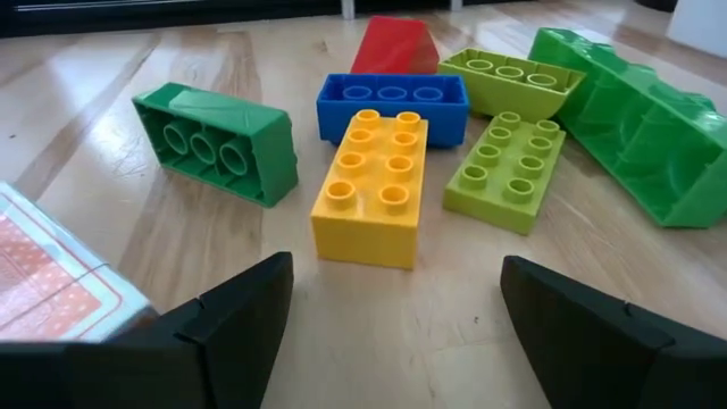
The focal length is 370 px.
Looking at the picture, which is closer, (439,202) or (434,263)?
(434,263)

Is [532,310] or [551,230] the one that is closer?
[532,310]

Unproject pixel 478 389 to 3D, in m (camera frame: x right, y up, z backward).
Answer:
(0.027, -0.043, -0.087)

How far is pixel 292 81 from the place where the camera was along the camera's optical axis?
0.733ft

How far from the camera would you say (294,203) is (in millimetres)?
139

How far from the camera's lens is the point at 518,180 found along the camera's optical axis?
0.126 metres

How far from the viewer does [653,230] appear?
123mm

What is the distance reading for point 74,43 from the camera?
0.951 feet

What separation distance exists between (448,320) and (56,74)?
291 millimetres

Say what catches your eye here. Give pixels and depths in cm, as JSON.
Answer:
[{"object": "blue brick", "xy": [391, 105], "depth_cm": 14.9}, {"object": "yellow brick", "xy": [369, 186], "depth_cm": 11.5}, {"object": "red brick", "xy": [395, 48], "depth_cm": 19.0}]

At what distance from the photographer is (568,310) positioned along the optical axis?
0.077 meters

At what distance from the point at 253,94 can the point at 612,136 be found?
0.177m

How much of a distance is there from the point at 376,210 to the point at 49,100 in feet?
0.729

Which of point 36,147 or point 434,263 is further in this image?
point 36,147

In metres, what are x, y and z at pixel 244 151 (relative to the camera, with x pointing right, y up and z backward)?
(-0.042, 0.019, -0.130)

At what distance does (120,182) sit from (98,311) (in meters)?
0.085

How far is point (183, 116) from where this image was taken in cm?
13.1

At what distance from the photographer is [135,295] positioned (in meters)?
0.088
